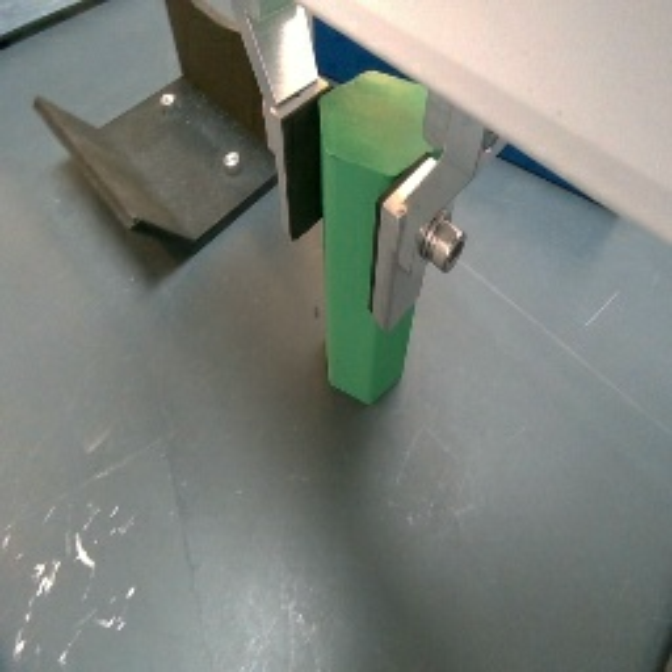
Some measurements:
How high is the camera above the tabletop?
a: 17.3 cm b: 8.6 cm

a: 17.3 cm

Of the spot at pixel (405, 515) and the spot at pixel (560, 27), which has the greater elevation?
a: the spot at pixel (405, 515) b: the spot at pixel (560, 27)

b: the spot at pixel (560, 27)

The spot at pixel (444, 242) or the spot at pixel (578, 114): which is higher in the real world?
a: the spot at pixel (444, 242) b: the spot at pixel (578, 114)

b: the spot at pixel (578, 114)

